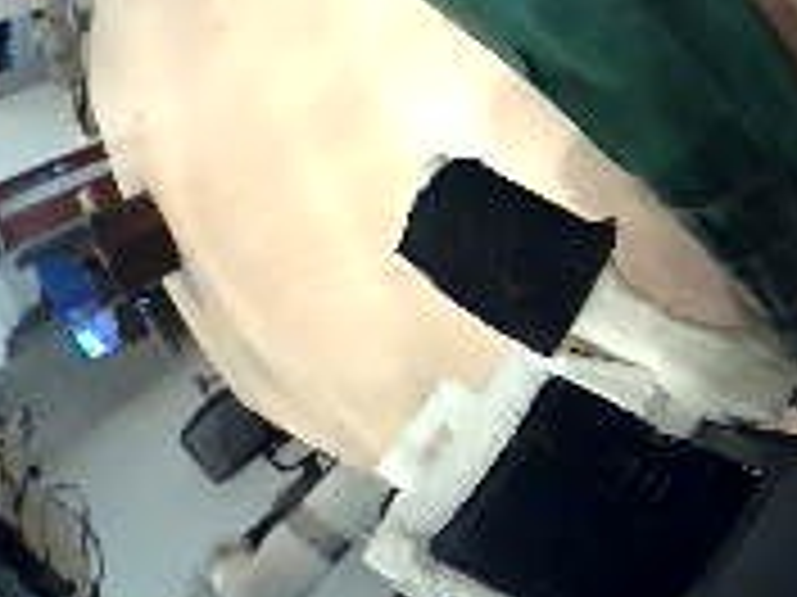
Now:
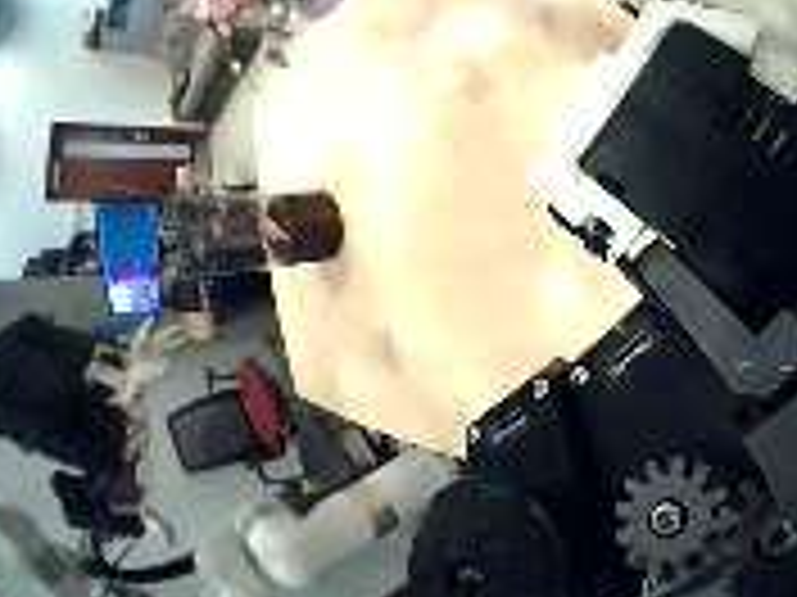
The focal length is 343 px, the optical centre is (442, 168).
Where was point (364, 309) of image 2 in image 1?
[222, 323]
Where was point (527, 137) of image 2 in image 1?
[232, 49]
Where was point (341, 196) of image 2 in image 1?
[153, 194]
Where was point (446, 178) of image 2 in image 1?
[193, 149]
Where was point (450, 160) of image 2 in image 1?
[187, 120]
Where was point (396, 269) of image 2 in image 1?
[215, 277]
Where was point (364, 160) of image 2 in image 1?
[147, 144]
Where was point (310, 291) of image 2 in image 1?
[188, 304]
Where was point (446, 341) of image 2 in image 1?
[290, 364]
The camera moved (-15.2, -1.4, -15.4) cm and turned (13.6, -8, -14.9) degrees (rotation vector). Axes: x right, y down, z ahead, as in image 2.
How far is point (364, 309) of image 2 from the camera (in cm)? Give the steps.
Same point in image 1: (222, 323)
Lens distortion: too large to triangulate
Depth ≈ 49.7 cm
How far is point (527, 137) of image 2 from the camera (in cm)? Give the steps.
Same point in image 1: (232, 49)
Lens distortion: too large to triangulate
Depth ≈ 32.9 cm
